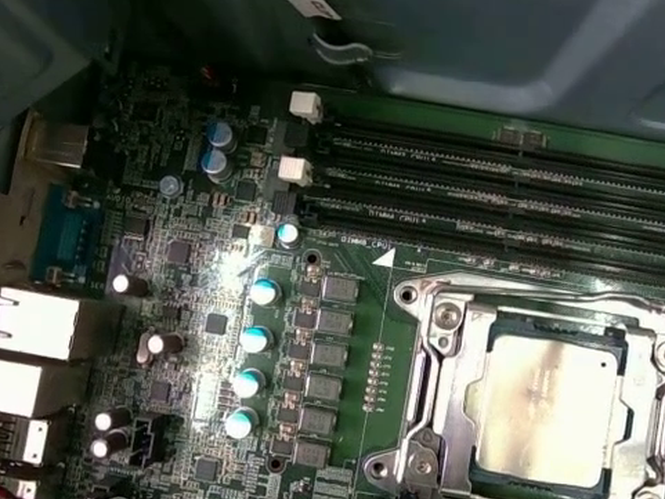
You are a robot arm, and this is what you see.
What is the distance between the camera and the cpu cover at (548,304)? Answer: 17.0 centimeters
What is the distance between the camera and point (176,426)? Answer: 17.3 centimeters
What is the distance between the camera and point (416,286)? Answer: 17.3 centimeters
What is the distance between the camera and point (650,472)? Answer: 15.8 centimeters
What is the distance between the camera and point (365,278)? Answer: 17.6 centimeters
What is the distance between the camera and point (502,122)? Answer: 17.9 centimeters
